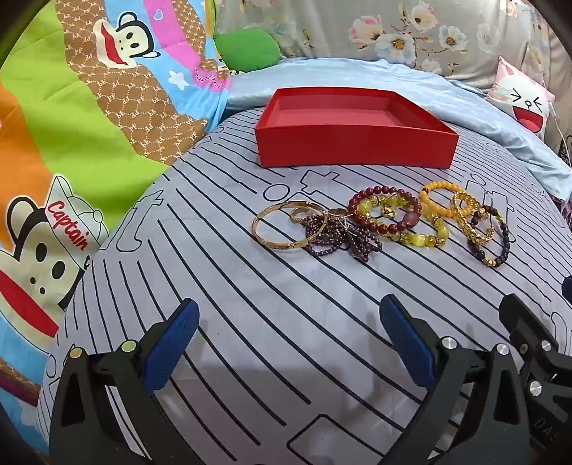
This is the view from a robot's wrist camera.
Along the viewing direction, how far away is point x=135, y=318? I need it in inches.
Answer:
5.1 in
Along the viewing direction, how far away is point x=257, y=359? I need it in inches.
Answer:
4.4 in
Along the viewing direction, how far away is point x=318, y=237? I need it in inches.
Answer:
6.5 in
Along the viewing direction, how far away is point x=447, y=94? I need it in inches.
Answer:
19.4 in
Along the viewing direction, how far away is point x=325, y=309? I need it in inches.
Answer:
5.1 in
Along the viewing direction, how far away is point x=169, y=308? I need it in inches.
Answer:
5.4 in
